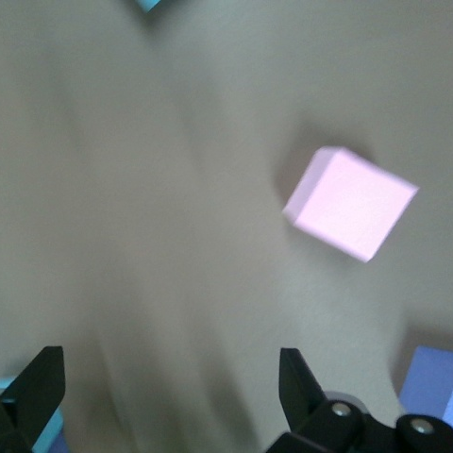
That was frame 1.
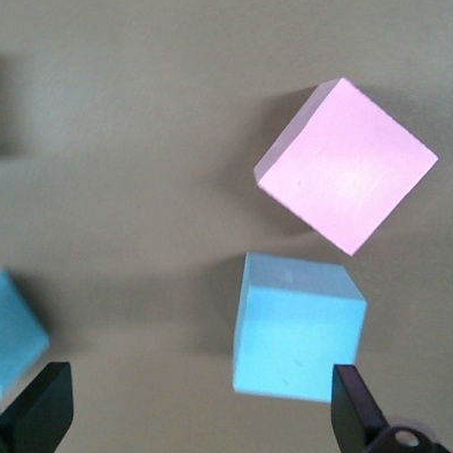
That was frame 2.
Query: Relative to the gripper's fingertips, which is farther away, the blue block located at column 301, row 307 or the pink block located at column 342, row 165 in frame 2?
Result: the pink block
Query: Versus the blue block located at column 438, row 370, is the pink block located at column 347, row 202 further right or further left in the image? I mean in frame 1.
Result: left
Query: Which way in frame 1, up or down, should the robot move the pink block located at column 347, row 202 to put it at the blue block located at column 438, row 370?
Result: down
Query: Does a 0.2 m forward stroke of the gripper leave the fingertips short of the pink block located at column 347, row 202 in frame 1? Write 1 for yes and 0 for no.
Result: 0
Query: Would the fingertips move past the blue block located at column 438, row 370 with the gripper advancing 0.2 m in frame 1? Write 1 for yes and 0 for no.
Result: 1
